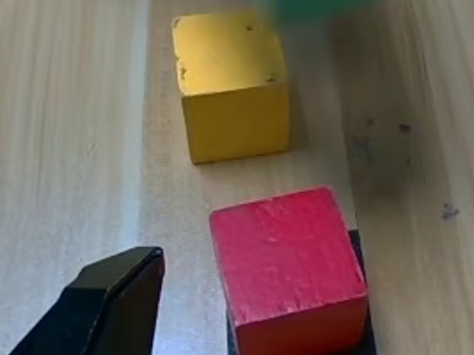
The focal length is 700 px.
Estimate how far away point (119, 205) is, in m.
0.255
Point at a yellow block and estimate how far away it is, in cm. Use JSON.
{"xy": [231, 59], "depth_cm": 24.9}
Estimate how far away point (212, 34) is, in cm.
25.6
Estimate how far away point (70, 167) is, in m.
0.264
